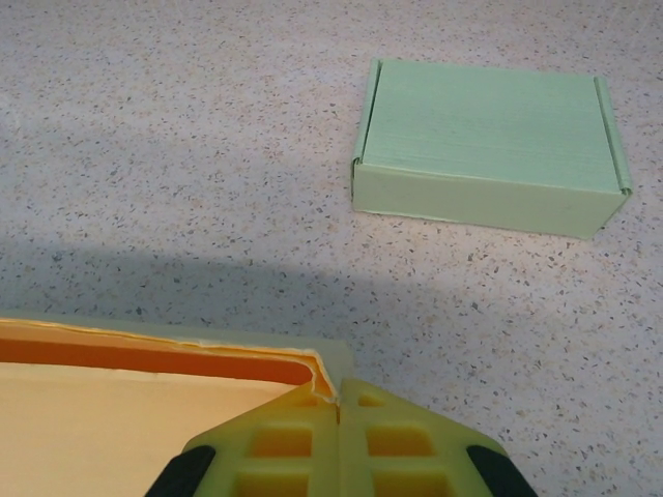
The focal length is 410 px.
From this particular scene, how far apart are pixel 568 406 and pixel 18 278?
316 millimetres

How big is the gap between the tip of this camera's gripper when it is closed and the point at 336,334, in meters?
0.126

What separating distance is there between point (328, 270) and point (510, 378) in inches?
4.42

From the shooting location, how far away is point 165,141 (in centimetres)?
30.6

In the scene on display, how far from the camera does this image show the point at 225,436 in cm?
6.7

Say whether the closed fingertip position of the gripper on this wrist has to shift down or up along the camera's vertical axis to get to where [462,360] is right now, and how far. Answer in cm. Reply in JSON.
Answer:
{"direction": "down", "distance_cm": 2.1}

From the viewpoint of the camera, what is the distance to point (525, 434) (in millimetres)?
189

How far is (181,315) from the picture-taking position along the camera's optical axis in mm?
228

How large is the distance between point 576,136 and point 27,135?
392 millimetres

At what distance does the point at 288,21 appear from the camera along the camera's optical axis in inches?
15.39

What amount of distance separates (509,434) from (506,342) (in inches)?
1.81

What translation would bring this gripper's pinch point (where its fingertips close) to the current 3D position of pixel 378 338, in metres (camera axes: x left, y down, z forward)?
(-0.023, 0.011, 0.124)

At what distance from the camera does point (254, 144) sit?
300 millimetres

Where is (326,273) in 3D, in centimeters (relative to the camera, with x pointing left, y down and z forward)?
(0.4, 1.2, 23.9)

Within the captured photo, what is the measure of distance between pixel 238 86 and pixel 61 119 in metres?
0.145

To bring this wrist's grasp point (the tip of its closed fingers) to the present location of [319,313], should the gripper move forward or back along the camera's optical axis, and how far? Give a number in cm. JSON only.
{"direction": "forward", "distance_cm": 13.3}

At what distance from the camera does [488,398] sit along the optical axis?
19.9cm

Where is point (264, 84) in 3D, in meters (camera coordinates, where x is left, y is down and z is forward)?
(0.057, -0.141, 0.338)

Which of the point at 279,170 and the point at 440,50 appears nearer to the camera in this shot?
the point at 279,170

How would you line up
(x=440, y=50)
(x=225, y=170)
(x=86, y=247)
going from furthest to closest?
(x=440, y=50) > (x=225, y=170) > (x=86, y=247)

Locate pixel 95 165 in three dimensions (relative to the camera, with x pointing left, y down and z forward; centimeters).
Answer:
(17.4, -6.4, 29.5)

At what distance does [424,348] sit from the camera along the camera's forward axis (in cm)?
21.3

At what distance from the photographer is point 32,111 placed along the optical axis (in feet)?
1.086

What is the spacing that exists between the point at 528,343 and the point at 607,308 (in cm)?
5.2

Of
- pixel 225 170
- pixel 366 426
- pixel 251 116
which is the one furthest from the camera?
pixel 251 116

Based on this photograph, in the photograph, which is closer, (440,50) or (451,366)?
(451,366)
